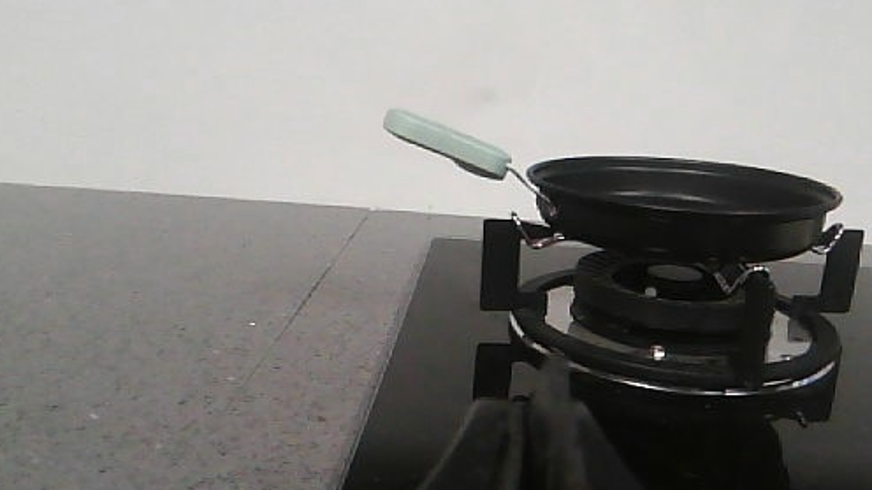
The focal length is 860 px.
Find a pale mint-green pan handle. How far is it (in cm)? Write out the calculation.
Pixel: (475, 155)
Edge pixels: (386, 118), (507, 170)
Apparent size = √((507 - 386)² + (170 - 118)²) = 132 px
Real size ≈ 6.2 cm
Depth = focal length × real size / apparent size = 860 × 6.2 / 132 = 40.4 cm
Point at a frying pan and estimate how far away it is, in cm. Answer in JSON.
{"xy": [589, 206], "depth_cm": 39.9}
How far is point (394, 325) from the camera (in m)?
0.471
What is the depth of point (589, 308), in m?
0.449
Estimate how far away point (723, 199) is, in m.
0.505
